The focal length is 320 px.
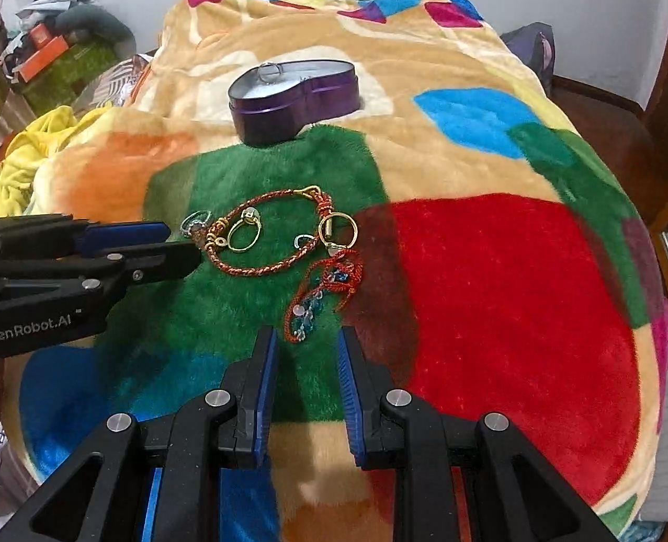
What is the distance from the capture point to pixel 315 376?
0.392ft

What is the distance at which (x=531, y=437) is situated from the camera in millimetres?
98

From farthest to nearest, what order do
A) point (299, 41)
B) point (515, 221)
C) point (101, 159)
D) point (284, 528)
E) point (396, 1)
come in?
1. point (396, 1)
2. point (299, 41)
3. point (101, 159)
4. point (515, 221)
5. point (284, 528)

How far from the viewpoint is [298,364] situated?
0.401 ft

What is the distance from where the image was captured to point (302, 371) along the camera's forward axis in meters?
0.121

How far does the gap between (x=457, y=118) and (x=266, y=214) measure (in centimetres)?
15.2

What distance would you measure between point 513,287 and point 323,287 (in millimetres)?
85

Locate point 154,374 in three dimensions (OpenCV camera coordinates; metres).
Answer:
(-0.075, 0.045, 0.118)

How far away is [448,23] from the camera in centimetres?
50.0

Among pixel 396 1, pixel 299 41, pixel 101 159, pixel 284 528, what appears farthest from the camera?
pixel 396 1

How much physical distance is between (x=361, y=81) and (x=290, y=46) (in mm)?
121

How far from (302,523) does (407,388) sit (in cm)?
6.6

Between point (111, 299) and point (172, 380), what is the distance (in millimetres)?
43

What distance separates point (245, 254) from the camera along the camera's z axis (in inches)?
6.00

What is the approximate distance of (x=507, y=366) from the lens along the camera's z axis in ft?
0.367

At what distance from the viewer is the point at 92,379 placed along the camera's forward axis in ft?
0.369

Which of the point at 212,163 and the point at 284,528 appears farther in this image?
the point at 212,163

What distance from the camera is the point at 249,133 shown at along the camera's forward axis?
203 mm

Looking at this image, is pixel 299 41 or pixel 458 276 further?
pixel 299 41

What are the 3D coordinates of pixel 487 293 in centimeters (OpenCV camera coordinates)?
(6.6, 1.0, 12.7)

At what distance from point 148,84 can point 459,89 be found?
0.589 m

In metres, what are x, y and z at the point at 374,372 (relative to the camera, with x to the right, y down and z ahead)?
(0.013, 0.031, 0.094)

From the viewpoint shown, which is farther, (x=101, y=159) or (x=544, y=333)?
(x=101, y=159)
